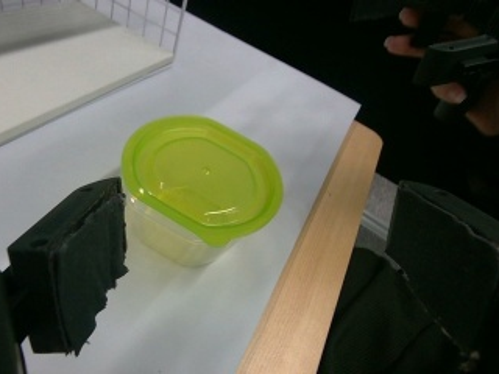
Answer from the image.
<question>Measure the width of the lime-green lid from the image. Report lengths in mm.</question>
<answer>100 mm</answer>
